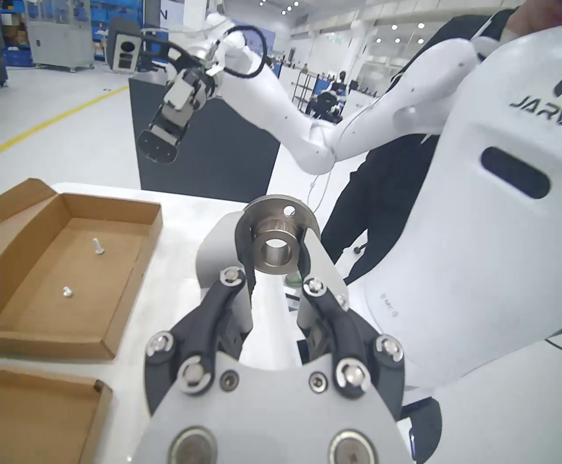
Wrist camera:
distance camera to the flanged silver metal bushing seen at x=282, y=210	0.4ft.
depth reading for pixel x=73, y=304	1.1ft.
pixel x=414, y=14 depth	14.8ft.
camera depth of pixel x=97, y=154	6.5ft.
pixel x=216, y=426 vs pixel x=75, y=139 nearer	Pixel x=216, y=426.
